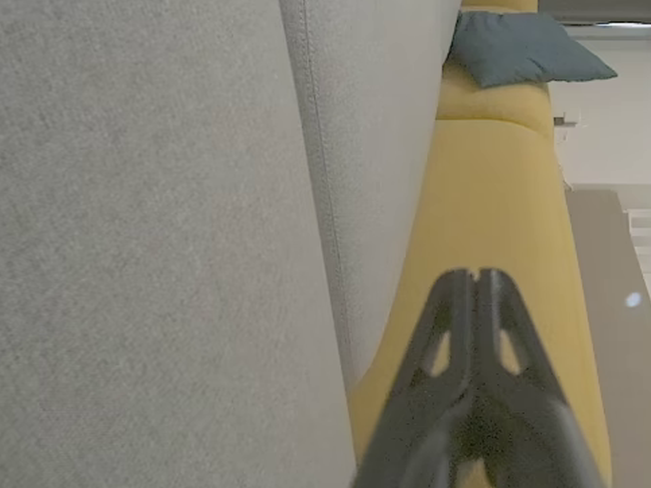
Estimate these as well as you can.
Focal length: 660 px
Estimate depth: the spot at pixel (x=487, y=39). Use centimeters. Roughly 195.5 centimeters.
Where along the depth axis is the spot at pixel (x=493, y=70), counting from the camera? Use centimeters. Roughly 188.2 centimeters.
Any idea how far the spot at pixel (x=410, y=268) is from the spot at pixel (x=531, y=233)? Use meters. Roughly 0.264 meters.
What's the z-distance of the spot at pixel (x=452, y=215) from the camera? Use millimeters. Roughly 1305 millimeters.
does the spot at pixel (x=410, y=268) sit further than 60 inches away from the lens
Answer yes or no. No.
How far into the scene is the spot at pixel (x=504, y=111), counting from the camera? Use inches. Roughly 69.2 inches.
